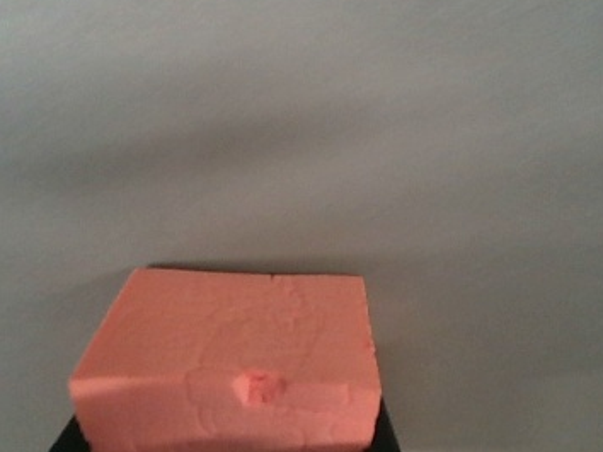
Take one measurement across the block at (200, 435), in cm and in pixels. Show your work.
Real size ~ 5.8 cm
Opposite edges: (86, 435), (372, 435)
Size in the image = 372 - 86 = 286 px
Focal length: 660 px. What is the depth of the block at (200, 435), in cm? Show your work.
Depth = focal length * real size / size in the image = 660 * 5.8 / 286 = 13.4 cm
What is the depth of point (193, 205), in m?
0.175
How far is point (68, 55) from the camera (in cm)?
16.5
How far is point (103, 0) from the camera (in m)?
0.160
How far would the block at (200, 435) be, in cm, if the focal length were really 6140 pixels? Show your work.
Depth = focal length * real size / size in the image = 6140 * 5.8 / 286 = 124.5 cm
